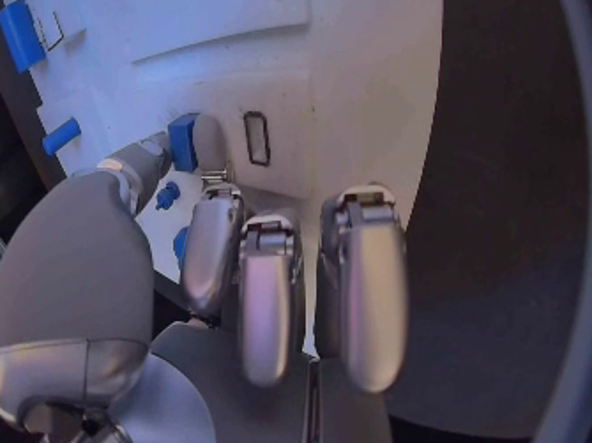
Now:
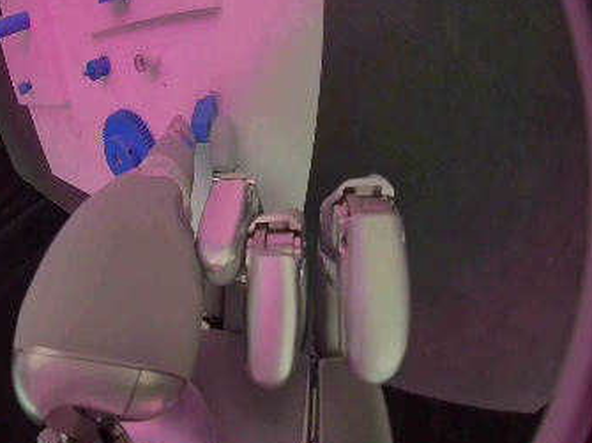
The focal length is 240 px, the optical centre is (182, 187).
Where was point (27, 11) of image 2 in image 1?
[75, 118]
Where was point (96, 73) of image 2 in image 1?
[166, 203]
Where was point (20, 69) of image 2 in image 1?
[71, 161]
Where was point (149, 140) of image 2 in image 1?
hidden
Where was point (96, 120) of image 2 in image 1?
[163, 226]
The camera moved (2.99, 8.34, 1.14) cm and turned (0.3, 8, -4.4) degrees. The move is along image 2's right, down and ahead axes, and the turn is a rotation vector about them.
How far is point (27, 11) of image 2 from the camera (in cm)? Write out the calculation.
In image 1: (75, 118)
Lens distortion: too large to triangulate
Depth by eye ~ 19.3 cm
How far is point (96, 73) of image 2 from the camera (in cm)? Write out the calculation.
In image 1: (166, 203)
Lens distortion: too large to triangulate
Depth by eye ~ 17.4 cm
